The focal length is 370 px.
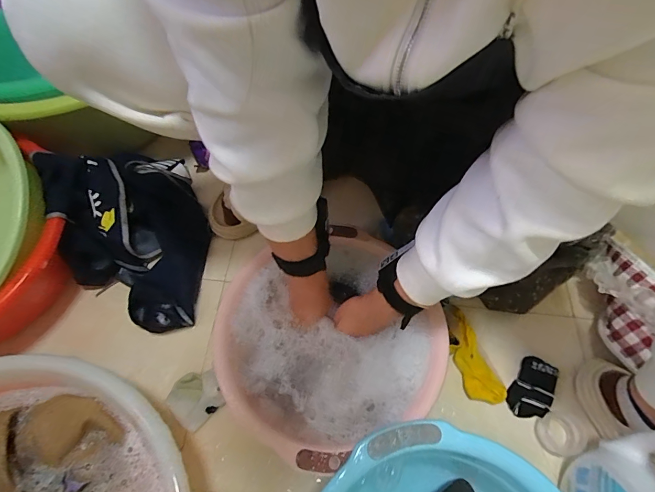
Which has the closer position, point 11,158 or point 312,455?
point 312,455

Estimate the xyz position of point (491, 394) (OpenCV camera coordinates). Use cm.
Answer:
(23.6, 21.3, 53.0)

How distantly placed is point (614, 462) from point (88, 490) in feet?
1.923

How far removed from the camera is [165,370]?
52.5 centimetres

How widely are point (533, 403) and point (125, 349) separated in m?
0.595

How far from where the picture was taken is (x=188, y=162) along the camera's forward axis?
0.685 metres

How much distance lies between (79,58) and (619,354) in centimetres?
73.3

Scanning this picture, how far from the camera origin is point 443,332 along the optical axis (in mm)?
480

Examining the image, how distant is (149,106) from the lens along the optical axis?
1.040ft

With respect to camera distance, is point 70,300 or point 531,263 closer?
point 531,263

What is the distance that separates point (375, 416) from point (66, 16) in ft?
1.555

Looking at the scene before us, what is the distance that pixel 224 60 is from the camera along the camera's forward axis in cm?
25.0

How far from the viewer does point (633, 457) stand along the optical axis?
0.414 meters

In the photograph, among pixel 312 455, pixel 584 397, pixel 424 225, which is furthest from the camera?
pixel 584 397

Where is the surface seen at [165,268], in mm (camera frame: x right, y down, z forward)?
(-257, 35, 582)

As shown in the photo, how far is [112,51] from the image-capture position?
0.951 feet

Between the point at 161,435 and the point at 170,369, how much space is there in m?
0.143

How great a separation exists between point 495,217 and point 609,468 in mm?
355

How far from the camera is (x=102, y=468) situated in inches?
15.89

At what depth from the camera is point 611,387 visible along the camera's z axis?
19.93 inches

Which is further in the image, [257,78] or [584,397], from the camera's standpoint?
[584,397]

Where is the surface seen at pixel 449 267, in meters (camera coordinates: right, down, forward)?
(0.113, 0.020, 0.339)

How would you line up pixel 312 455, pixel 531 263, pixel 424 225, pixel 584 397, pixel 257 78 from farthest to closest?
pixel 584 397, pixel 312 455, pixel 424 225, pixel 531 263, pixel 257 78
